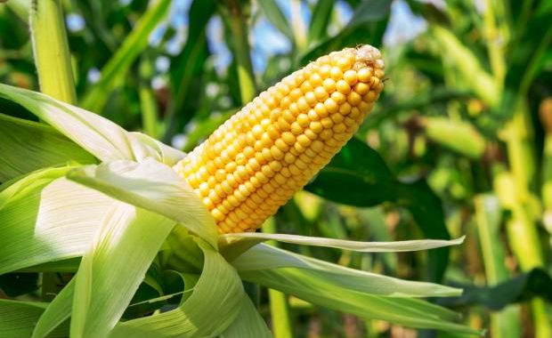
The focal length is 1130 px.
Operator: What distance separates the green husk leaf @ (256, 237) from the camera, in inches? Tell me briefly.
Robot: 26.4in.
